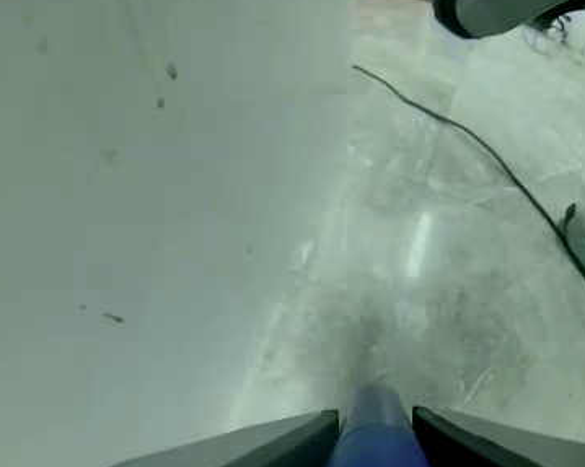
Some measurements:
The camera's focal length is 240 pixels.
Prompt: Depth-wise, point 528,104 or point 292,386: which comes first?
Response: point 292,386

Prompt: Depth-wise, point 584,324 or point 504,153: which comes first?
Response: point 584,324

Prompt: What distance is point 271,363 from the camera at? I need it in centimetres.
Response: 24.9

